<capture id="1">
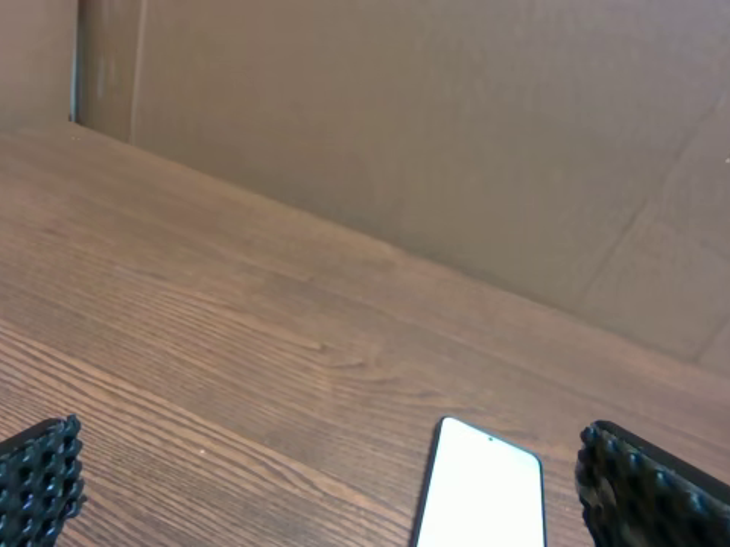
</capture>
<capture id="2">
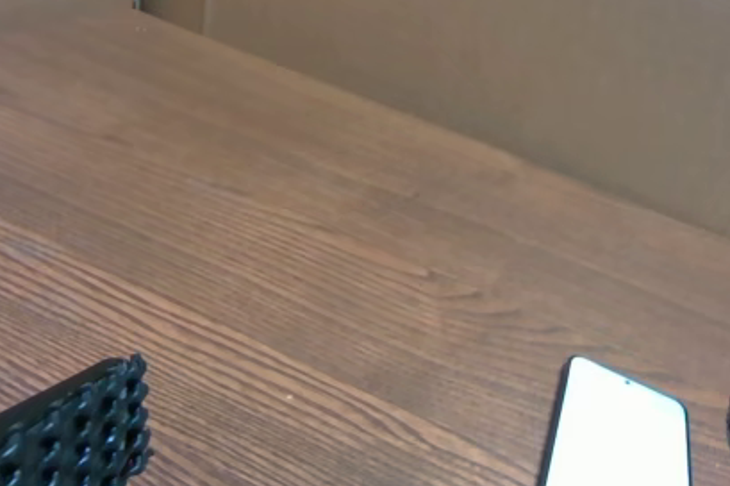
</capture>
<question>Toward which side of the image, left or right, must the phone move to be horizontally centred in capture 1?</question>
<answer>Left</answer>
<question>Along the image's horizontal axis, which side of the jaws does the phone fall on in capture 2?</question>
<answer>Right</answer>
